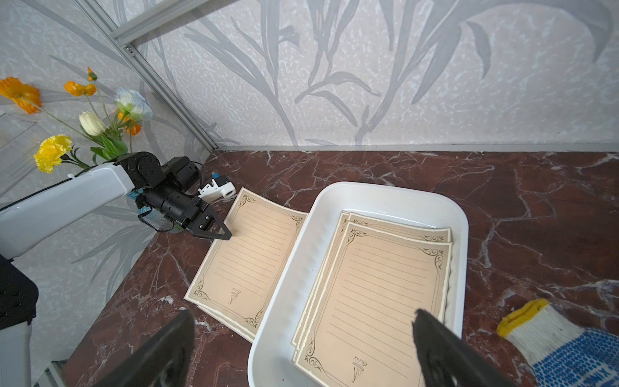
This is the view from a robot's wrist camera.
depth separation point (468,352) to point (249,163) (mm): 647
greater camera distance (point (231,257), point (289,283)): point (231,257)
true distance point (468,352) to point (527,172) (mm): 479
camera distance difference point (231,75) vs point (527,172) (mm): 198
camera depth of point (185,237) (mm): 633
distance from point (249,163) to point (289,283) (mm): 436
